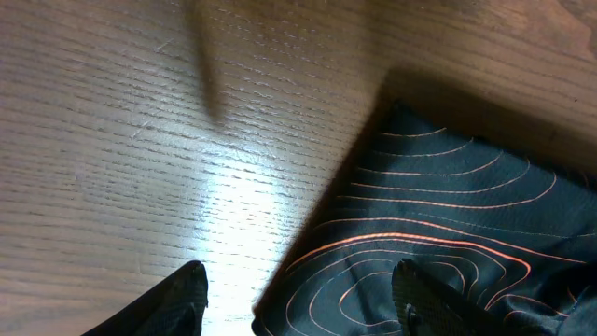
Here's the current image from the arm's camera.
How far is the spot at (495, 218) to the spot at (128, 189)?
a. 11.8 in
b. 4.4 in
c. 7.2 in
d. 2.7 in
c

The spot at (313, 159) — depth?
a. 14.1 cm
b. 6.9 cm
a

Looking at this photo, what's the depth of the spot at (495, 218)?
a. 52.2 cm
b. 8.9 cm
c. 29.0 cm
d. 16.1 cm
d

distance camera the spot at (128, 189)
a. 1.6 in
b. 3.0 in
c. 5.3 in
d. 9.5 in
c

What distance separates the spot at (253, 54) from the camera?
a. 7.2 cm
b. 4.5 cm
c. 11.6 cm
c

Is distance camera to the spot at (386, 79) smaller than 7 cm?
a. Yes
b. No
b

